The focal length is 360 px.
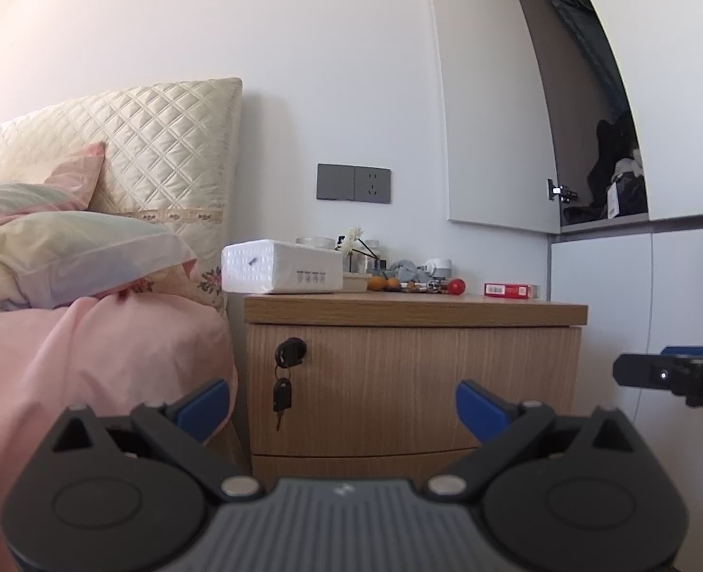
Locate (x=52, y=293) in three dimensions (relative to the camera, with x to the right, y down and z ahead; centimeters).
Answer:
(-30.6, 0.4, 26.2)

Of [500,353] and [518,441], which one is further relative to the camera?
[500,353]

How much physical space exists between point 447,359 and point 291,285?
7.42 inches

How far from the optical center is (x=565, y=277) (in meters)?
0.809

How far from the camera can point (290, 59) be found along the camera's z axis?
0.769 m

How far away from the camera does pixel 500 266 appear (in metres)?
0.860

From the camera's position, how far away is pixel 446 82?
805 millimetres

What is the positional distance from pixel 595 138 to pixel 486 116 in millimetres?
440

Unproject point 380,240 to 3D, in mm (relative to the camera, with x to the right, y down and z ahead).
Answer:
(67, -106, 814)

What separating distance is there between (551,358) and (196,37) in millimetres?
1083

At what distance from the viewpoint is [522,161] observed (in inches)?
32.97

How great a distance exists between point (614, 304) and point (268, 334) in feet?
2.408

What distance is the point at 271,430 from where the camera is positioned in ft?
1.108

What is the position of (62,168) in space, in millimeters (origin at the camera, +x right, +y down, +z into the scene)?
(-569, -241, 489)

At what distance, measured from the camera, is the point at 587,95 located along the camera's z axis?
0.865 meters

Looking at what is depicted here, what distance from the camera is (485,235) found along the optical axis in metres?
0.851

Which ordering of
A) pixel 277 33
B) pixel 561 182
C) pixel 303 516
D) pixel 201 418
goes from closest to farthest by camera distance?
pixel 303 516, pixel 201 418, pixel 277 33, pixel 561 182

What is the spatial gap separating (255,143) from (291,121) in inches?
4.08

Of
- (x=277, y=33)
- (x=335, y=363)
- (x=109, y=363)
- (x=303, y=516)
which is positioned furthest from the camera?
(x=277, y=33)

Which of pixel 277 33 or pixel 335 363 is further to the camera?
pixel 277 33

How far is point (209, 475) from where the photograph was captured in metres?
0.060

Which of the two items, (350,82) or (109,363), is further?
(350,82)

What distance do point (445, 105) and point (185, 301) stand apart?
76.7 centimetres
